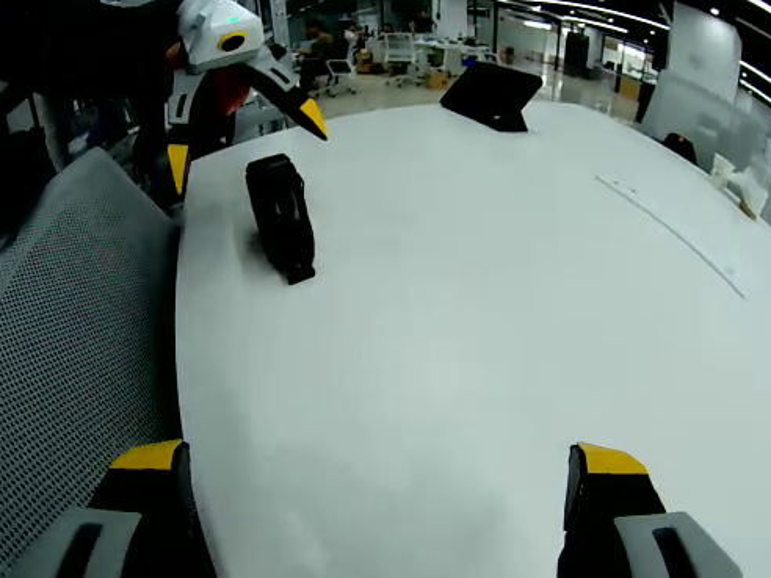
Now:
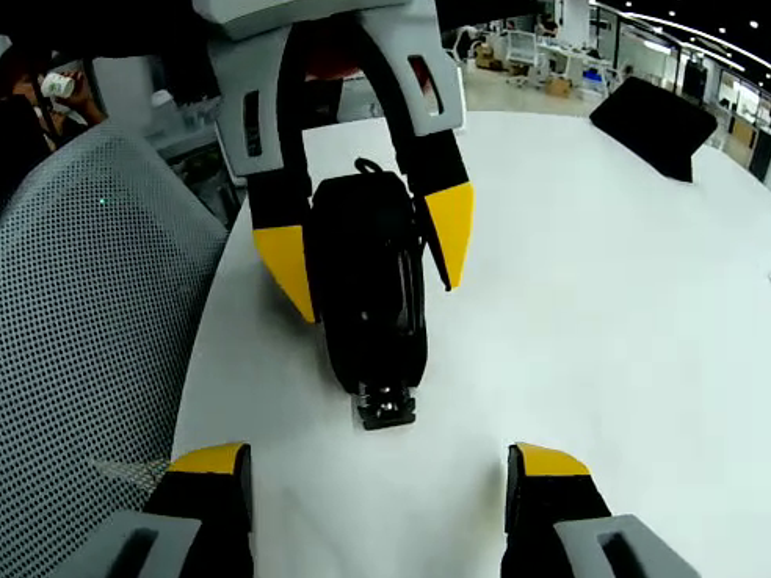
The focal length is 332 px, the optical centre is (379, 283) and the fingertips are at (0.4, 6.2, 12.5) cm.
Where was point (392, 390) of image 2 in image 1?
[301, 265]
